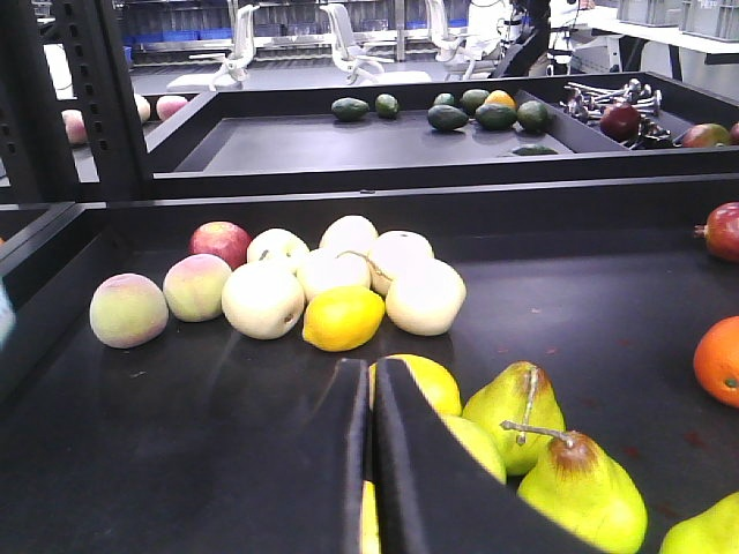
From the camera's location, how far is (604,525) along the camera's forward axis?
13.41 inches

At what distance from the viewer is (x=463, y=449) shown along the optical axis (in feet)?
0.27

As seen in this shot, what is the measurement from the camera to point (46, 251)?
717 millimetres

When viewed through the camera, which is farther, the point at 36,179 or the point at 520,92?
the point at 520,92

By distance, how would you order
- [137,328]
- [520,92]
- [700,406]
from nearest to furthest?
[700,406], [137,328], [520,92]

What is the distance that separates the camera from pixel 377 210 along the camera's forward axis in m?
0.82

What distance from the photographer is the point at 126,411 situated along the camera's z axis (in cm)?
52.8

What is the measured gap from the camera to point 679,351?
0.57m

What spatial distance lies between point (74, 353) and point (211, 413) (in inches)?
7.81

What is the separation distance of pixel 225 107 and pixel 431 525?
1624 mm

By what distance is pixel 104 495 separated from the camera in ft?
1.45

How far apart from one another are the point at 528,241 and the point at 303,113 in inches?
37.44

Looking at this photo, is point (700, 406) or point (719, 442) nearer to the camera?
point (719, 442)

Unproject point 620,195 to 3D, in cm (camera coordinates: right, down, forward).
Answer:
(36.0, -9.0, 81.2)

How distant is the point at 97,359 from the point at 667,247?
718 millimetres

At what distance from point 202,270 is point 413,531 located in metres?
0.62

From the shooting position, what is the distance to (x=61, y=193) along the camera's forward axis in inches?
34.94

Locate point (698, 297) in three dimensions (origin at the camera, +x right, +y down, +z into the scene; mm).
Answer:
(382, 44, 661)

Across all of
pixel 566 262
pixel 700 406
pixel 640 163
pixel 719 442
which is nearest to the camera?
pixel 719 442

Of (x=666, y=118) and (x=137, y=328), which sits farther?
(x=666, y=118)

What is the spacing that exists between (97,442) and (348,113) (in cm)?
114.0

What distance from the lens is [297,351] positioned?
1.974 ft

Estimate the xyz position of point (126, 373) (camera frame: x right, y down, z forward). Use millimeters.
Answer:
(-239, 115, 579)
